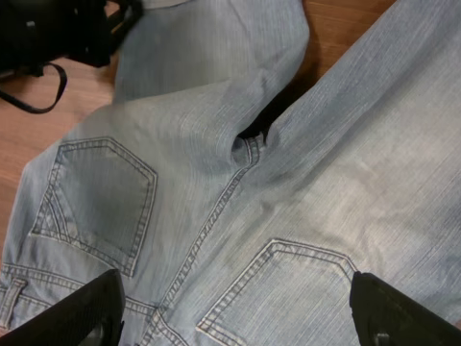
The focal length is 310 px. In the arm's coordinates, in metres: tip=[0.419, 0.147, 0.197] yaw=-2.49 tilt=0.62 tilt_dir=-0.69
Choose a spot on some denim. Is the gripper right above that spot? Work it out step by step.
Denim: at (391, 185)
Where the gripper would land: (279, 246)
Offset right in the picture ≈ 0.103 m
Offset up in the picture ≈ 0.056 m
Picture right, in the arm's axes = (cos(yaw), sin(yaw)) = (cos(-2.49), sin(-2.49)) = (-0.795, -0.606)
Picture up, in the arm's axes = (-sin(yaw), cos(yaw)) = (0.606, -0.795)
Move = offset right * picture right + offset up * picture up = 0.103 * (-0.795, -0.606) + 0.056 * (0.606, -0.795) = (-0.048, -0.107) m
Goal = tip + move = (0.419, 0.147) + (-0.048, -0.107) = (0.371, 0.040) m
Distance to move = sqrt((-0.048)^2 + (-0.107)^2) = 0.117 m
Lined up (within 0.02 m)? 0.117 >= 0.02, so no
